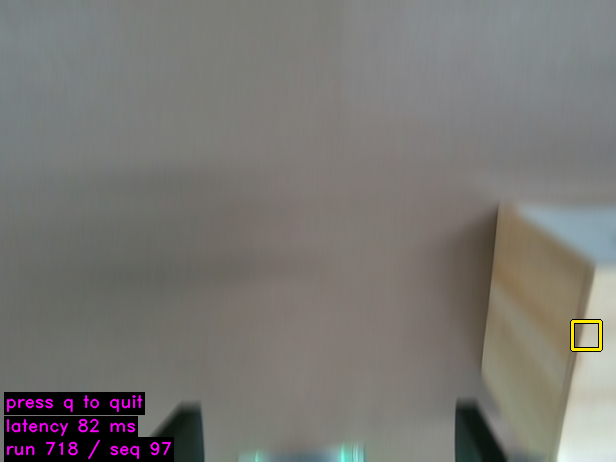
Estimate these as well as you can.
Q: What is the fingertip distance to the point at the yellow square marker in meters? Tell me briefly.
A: I estimate 0.29 m.
